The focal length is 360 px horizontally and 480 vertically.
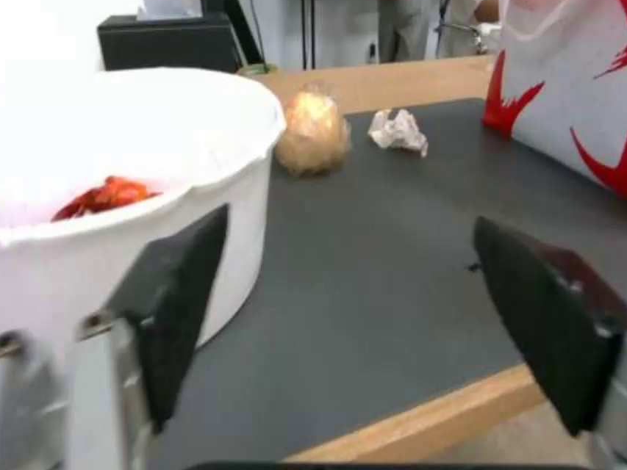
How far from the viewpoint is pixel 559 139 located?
15.28 inches

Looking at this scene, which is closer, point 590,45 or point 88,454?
point 88,454

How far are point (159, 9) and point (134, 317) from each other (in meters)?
0.625

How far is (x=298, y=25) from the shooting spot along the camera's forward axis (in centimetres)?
290.0

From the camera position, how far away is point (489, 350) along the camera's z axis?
0.732 feet

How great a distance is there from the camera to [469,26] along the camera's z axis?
2082mm

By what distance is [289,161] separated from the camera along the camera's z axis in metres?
0.382

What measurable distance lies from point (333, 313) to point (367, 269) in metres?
0.050

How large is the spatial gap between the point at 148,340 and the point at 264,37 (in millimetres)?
3050

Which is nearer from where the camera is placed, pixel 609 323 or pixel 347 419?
pixel 609 323

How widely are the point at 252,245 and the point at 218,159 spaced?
0.335 feet

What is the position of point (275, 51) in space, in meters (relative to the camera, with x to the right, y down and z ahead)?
(-0.313, -1.128, 2.924)

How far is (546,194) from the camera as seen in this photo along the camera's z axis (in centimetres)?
36.3

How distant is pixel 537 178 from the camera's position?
1.281 feet

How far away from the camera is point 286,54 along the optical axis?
2.960 m

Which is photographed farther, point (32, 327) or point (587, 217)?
point (587, 217)

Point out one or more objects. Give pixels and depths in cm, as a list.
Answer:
- small crumpled white tissue [399,131]: 42.9 cm

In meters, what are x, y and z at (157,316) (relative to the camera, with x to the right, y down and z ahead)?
(-0.035, 0.014, 0.081)
